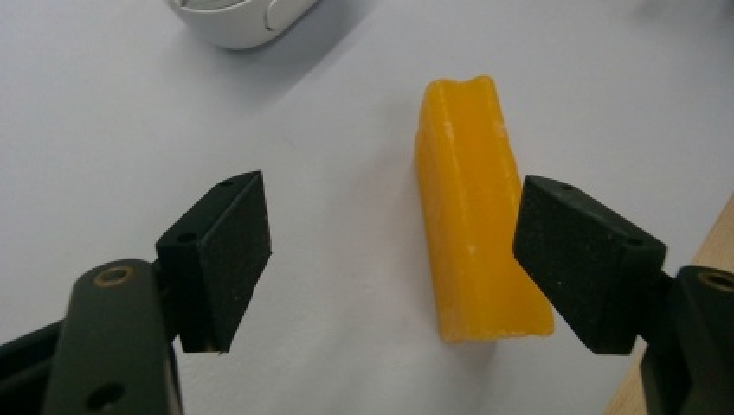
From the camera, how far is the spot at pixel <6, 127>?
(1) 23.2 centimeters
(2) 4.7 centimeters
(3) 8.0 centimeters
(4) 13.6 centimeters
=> 1
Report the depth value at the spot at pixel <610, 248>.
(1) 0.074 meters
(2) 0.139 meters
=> 1
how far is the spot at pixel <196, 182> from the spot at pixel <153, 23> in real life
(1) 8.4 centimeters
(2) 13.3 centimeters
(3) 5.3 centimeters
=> 2
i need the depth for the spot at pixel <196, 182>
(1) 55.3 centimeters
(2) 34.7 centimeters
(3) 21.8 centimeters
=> 3
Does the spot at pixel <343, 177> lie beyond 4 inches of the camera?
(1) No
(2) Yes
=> 2
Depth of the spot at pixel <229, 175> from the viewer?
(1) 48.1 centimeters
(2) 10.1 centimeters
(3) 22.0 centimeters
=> 3
